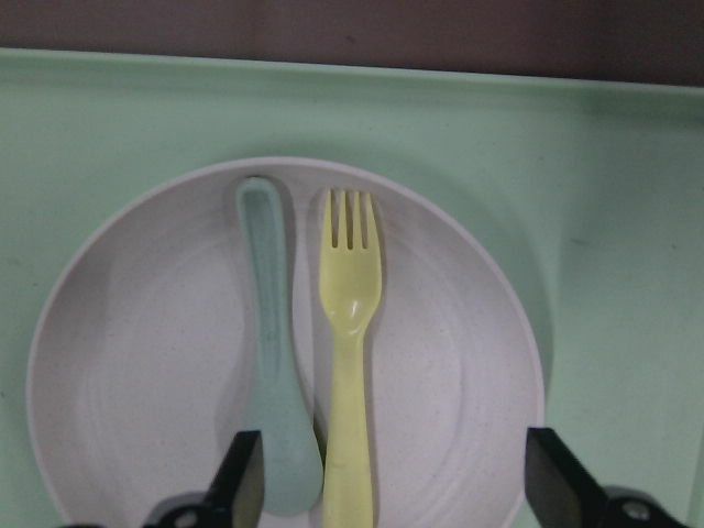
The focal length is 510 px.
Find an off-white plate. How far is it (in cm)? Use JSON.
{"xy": [143, 347], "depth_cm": 21.6}
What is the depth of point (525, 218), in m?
0.214
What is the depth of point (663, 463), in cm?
23.3
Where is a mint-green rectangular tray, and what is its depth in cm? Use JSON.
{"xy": [573, 176], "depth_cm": 21.2}
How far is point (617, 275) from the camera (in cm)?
21.9
